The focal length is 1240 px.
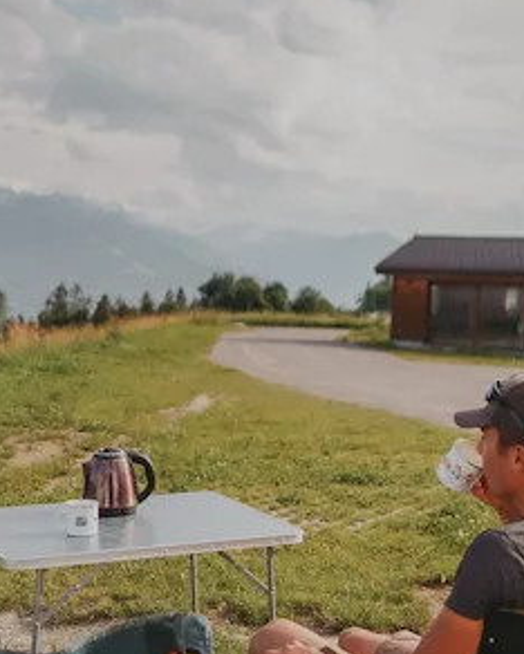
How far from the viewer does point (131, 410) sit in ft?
52.0

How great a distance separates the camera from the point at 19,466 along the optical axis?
38.4 feet

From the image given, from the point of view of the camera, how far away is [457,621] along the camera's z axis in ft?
9.21

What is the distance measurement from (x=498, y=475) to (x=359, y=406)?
14956 millimetres

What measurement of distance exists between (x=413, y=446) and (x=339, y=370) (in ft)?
37.1

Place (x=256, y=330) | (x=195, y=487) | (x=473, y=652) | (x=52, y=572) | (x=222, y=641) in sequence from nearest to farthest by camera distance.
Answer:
(x=473, y=652) < (x=222, y=641) < (x=52, y=572) < (x=195, y=487) < (x=256, y=330)

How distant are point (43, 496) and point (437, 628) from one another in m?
8.00

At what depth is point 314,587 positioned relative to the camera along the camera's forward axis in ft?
23.3

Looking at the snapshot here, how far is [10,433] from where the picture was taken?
1351 cm

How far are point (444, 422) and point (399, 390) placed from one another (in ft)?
14.1

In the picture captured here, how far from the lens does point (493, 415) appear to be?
10.4 feet

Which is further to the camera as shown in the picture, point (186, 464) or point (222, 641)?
point (186, 464)

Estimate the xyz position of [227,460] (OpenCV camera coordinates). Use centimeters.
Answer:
(-34, 132, 1222)

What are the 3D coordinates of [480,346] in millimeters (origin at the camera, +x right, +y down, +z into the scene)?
(5913, 536, 33804)

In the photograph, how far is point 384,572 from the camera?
7.61 m

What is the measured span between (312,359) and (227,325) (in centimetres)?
1275

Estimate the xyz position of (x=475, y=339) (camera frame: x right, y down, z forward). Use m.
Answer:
(5.84, 0.36, 34.11)

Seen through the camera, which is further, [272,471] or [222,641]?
[272,471]

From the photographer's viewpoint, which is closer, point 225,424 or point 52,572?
point 52,572

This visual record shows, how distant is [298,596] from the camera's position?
22.6 ft

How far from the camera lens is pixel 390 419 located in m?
16.3

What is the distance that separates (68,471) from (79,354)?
413 inches

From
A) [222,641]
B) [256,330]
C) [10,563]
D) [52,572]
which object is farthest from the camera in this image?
[256,330]
